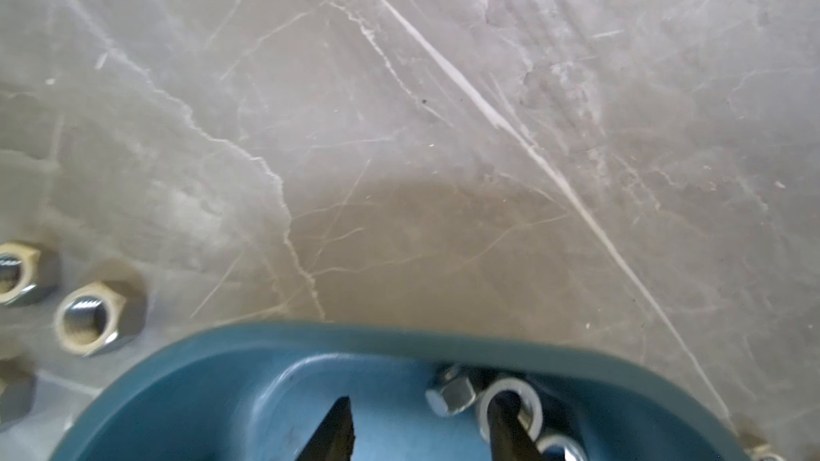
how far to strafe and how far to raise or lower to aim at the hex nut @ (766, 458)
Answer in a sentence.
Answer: Shift 133 mm to the right and 44 mm down.
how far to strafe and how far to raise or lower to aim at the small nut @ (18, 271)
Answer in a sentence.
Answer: Shift 159 mm to the left and 13 mm up.
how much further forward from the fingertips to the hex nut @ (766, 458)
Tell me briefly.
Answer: Around 16 mm to go.
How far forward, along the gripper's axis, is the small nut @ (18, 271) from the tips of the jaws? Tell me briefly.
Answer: About 48 mm, forward only.
